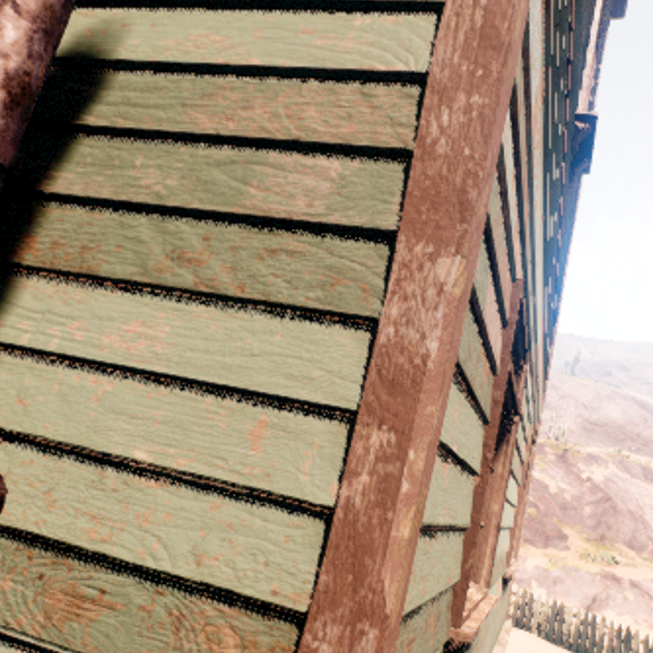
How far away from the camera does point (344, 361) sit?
1.42 metres

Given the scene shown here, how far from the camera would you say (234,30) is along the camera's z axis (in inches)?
72.0

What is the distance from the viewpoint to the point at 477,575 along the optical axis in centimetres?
360

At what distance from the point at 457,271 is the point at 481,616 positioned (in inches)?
80.1

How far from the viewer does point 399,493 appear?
127cm

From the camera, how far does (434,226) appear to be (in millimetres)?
1422

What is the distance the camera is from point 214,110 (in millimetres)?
1756

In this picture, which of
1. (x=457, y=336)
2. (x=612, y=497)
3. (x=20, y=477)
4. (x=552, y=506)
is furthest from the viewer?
(x=612, y=497)

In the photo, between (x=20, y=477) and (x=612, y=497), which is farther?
(x=612, y=497)

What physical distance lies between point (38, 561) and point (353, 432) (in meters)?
0.81

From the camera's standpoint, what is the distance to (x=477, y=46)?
1540 millimetres

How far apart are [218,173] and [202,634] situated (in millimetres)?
1104

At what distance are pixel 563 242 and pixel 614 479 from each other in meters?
28.1

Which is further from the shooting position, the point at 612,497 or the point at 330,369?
the point at 612,497

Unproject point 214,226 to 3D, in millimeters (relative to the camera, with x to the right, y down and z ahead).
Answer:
(-273, -249, 1653)

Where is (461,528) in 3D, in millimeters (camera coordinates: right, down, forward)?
(513, 759, 2267)

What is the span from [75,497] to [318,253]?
809 mm

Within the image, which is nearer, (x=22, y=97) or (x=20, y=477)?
(x=22, y=97)

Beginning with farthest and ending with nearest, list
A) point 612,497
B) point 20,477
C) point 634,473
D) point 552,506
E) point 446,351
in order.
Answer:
point 634,473, point 612,497, point 552,506, point 20,477, point 446,351

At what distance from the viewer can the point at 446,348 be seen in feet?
4.46

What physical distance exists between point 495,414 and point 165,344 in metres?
1.50

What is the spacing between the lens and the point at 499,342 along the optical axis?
250 centimetres

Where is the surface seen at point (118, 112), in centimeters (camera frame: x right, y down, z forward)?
(-56, -59, 186)
